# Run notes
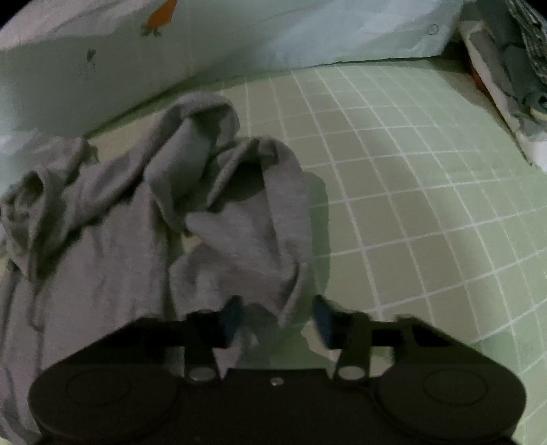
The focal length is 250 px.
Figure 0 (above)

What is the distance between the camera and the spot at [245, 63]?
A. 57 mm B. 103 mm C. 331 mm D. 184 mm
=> C
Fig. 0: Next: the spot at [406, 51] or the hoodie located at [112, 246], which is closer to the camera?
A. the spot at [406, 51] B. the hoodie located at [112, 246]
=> B
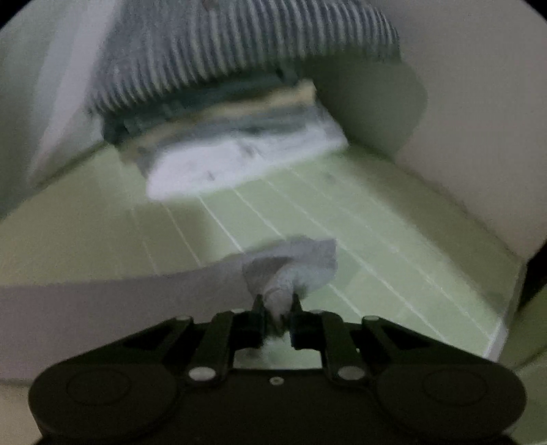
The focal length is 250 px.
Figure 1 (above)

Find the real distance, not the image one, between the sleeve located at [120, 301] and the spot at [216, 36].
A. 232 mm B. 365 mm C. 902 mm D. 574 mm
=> A
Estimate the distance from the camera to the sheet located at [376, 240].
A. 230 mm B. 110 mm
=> A
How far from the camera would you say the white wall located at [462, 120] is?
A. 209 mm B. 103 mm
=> A
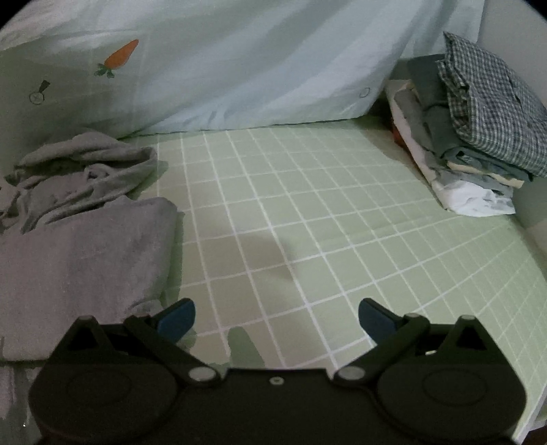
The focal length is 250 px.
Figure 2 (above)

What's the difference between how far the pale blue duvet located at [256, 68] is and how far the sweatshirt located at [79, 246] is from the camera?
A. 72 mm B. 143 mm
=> B
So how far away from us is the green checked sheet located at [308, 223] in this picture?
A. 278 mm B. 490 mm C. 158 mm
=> A
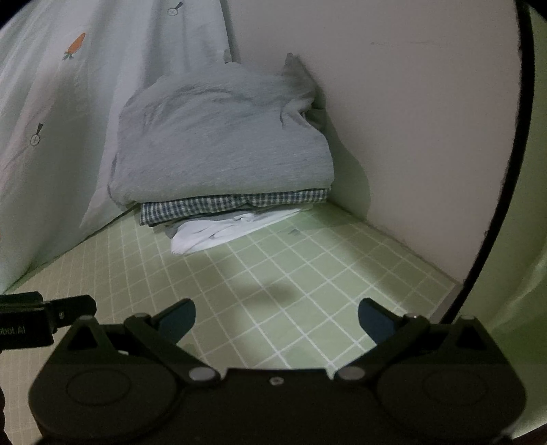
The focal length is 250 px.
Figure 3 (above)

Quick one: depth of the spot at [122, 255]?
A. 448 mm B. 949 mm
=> A
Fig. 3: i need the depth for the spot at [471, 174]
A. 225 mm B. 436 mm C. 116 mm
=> A
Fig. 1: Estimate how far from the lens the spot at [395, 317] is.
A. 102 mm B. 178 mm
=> B
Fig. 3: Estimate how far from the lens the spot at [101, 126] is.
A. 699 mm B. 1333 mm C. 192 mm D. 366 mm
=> D
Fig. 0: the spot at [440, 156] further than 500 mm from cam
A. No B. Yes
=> A
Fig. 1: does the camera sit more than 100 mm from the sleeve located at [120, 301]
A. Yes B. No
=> A
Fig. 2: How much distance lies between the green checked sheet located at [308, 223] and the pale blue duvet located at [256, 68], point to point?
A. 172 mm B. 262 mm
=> B
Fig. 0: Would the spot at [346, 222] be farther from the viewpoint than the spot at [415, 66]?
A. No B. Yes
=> A
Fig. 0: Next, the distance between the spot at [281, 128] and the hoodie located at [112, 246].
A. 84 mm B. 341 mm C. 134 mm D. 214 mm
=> D
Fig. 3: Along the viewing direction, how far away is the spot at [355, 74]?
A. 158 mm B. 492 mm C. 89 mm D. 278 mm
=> D
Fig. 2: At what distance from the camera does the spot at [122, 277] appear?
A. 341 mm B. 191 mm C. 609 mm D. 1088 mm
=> B
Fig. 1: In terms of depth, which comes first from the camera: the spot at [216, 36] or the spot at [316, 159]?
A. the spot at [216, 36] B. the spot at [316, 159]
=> A
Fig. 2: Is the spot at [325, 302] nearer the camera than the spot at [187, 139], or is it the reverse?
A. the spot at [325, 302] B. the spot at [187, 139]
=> A
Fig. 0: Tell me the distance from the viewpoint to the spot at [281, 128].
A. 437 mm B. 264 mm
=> B
